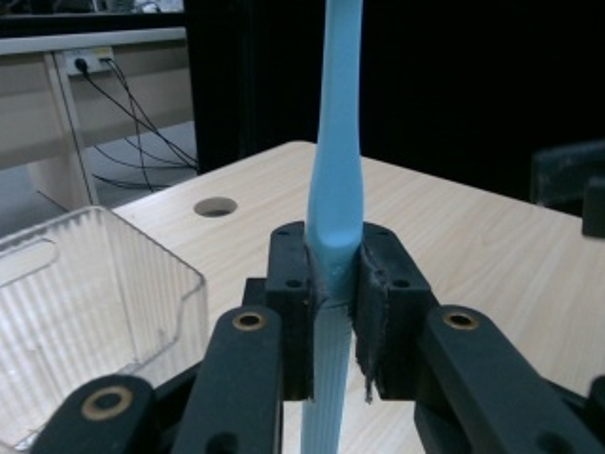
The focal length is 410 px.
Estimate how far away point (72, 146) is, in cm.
155.0
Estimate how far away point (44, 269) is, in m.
0.21
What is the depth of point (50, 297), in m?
0.22
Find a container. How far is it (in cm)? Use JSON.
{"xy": [70, 305], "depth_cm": 23.0}
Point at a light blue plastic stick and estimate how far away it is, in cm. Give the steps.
Pixel: (333, 226)
Endpoints: (307, 226), (361, 227)
Size in pixels = sqrt((361 - 307)^2 + (227 - 226)^2) = 54 px
True size: about 1.2 cm
Distance = focal length * true size / size in pixels = 410 * 1.2 / 54 = 9.1 cm
